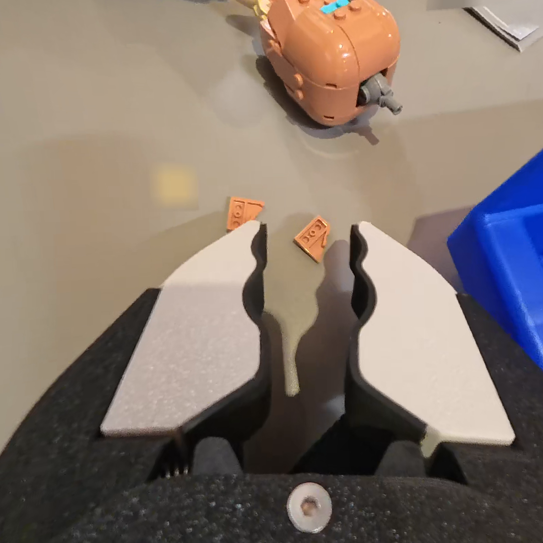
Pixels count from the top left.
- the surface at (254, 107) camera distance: 187 millimeters.
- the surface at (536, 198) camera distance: 103 millimeters.
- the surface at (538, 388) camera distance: 68 millimeters.
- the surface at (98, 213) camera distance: 174 millimeters.
